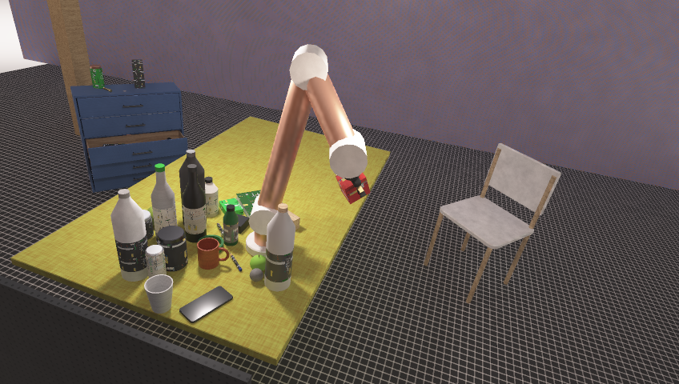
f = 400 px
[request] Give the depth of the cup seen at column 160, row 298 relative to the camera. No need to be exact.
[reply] Depth: 1.2m.
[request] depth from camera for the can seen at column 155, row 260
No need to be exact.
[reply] It's about 1.2m away.
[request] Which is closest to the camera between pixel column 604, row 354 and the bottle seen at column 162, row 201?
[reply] The bottle seen at column 162, row 201 is nearer the lens.
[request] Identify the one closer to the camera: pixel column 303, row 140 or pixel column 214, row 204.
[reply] Pretty sure it's pixel column 214, row 204.
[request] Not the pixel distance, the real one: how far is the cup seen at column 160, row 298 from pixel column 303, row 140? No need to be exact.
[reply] My estimate is 1.4m.
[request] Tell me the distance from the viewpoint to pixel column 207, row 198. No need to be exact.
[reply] 1.6m, roughly.
